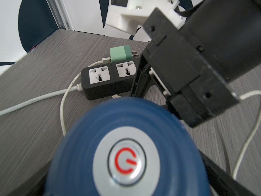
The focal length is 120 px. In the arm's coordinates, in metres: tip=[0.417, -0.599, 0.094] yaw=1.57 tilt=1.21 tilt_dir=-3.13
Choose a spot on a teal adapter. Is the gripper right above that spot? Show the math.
Teal adapter: at (120, 56)
Spot straight below the gripper: (129, 170)
Offset right in the picture: about -0.016 m
Offset up in the picture: about 0.181 m
Picture right, in the arm's axes = (cos(yaw), sin(yaw)) = (cos(1.57), sin(1.57)) = (0.001, 1.000)
Picture up, in the arm's axes = (-sin(yaw), cos(yaw)) = (-1.000, 0.001)
Move = offset right * picture right + offset up * picture up = -0.016 * (0.001, 1.000) + 0.181 * (-1.000, 0.001) = (-0.181, -0.016) m
Target = tip + move = (0.417, -0.599) + (-0.181, -0.016) = (0.236, -0.615) m
Distance to move = sqrt((-0.181)^2 + (-0.016)^2) = 0.182 m
Lined up (within 0.02 m)? 0.182 >= 0.02, so no
